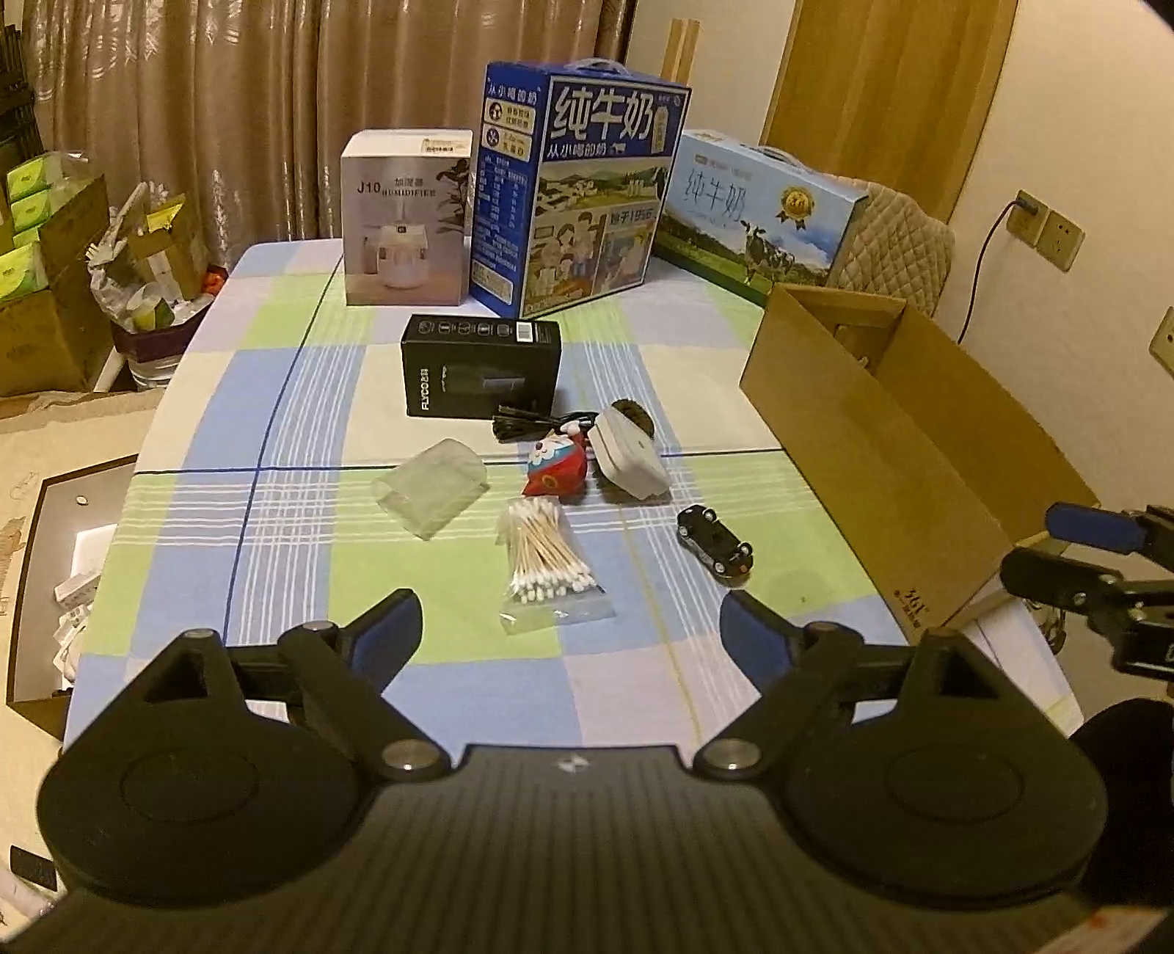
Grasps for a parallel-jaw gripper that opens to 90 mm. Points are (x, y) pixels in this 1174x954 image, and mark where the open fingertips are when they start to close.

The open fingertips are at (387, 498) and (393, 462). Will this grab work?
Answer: Yes

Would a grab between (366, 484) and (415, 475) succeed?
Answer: No

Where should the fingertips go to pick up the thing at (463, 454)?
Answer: [[404, 509], [428, 437]]

